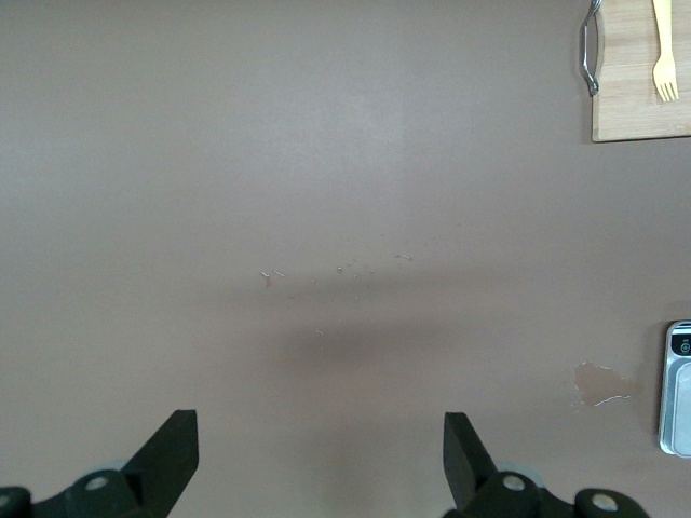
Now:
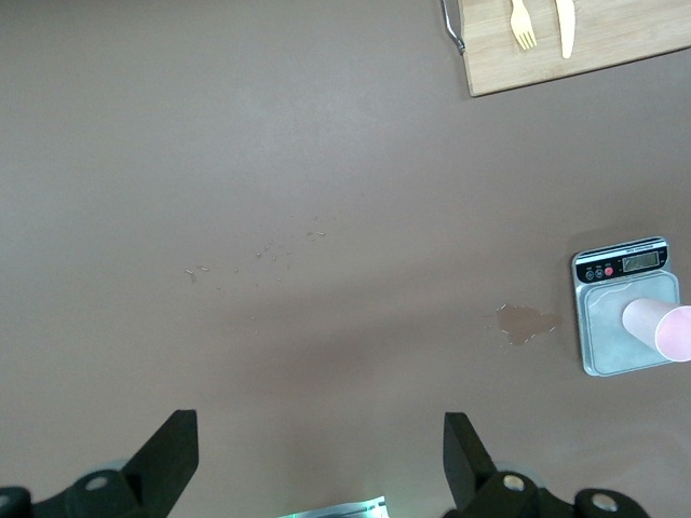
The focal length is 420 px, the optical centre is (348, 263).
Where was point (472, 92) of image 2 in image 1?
[595, 137]
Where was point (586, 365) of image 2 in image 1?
[663, 441]
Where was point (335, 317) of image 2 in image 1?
[406, 346]
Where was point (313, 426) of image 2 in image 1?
[362, 453]
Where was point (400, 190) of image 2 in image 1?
[499, 226]
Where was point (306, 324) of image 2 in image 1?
[375, 348]
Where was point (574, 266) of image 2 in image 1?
[670, 335]
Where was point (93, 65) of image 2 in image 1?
[209, 49]
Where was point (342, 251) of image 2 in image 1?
[427, 280]
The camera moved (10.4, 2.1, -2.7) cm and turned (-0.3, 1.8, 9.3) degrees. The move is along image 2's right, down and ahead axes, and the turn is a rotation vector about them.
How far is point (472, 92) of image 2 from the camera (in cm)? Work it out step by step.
Match in image 1: (595, 137)
Lens distortion: small
With the camera's turn undone = (595, 137) rotated by (0.3, -1.8, -9.3) degrees = (555, 100)
Parallax in x = 555 - 472 = 83 px
Pixels from centre = 555 - 348 = 207 px
Depth = (focal length * move right - pixels from centre * move ahead) / parallax = (420 * 10.4 - 207 * (-2.7)) / 83 = (4368 - (-558.9)) / 83 = 4926.9 / 83 = 59.4 cm
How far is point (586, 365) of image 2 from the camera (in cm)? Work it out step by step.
Match in image 1: (663, 441)
Lens distortion: small
With the camera's turn undone = (663, 441) rotated by (0.3, -1.8, -9.3) degrees = (666, 383)
Parallax in x = 666 - 586 = 80 px
Pixels from centre = 666 - 348 = 318 px
Depth = (focal length * move right - pixels from centre * move ahead) / parallax = (420 * 10.4 - 318 * (-2.7)) / 80 = (4368 - (-858.6)) / 80 = 5226.6 / 80 = 65.3 cm
